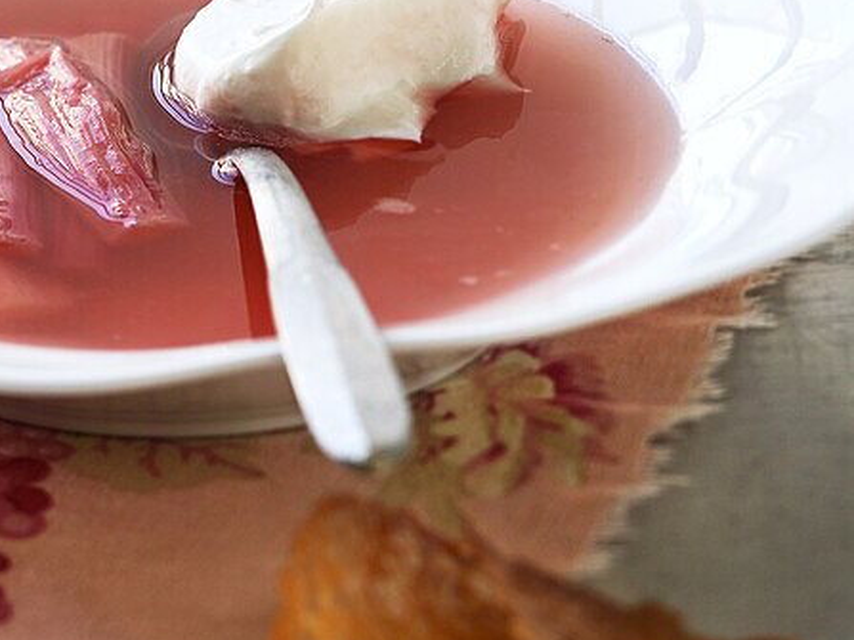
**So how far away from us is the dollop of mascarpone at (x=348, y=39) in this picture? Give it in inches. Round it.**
Approximately 22 inches.

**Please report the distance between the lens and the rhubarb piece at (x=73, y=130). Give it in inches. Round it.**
Approximately 22 inches.

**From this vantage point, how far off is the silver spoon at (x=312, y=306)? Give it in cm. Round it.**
Approximately 48 centimeters.

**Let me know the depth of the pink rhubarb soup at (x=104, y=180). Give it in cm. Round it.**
Approximately 56 centimeters.

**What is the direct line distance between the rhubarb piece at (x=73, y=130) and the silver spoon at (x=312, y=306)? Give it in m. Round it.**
Approximately 0.10 meters.

